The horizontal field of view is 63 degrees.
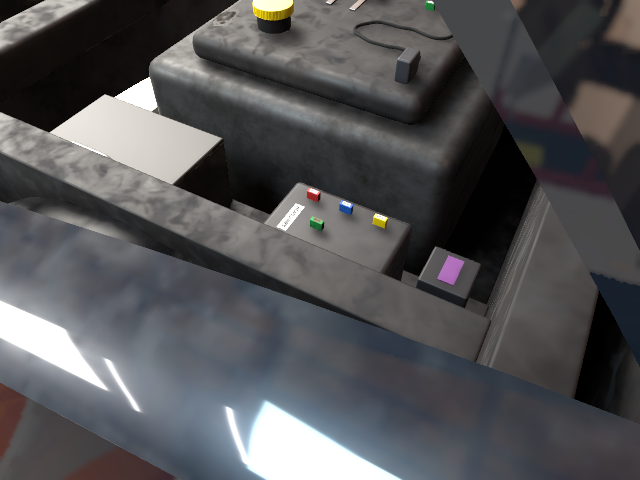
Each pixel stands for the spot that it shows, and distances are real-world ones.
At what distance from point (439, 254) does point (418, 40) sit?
0.46 m

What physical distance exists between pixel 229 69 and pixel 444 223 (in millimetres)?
470

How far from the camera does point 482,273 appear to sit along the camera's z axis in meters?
1.09

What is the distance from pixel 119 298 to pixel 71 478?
97mm

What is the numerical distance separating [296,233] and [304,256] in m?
0.14

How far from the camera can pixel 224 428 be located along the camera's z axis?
0.22 meters

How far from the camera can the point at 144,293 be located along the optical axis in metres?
0.27

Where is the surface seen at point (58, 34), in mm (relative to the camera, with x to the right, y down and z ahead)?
(-540, -424, 1082)

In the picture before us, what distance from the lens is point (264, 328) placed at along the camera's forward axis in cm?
24.1

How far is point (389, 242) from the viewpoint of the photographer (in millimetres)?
675

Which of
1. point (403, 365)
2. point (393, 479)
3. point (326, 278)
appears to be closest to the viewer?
point (393, 479)

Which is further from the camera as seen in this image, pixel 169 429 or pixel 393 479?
pixel 169 429

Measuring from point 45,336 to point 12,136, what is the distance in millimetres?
507

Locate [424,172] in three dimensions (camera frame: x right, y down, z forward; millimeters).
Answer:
(160, -103, 802)

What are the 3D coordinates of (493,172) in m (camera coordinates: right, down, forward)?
(0.429, -0.167, 1.296)

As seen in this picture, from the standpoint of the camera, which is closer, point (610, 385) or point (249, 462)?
point (249, 462)

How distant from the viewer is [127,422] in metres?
0.24

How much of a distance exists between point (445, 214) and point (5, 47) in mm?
880

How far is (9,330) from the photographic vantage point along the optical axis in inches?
11.08

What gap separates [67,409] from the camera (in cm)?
25.5

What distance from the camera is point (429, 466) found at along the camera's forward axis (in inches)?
7.77

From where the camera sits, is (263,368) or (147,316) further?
(147,316)

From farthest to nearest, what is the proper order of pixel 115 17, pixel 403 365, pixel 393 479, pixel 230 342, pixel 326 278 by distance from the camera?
pixel 115 17 → pixel 326 278 → pixel 230 342 → pixel 403 365 → pixel 393 479
